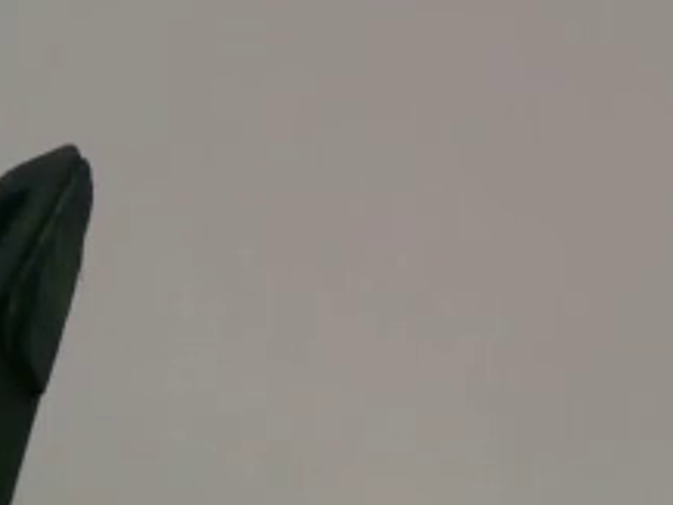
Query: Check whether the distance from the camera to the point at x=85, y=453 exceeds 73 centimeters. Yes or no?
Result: No
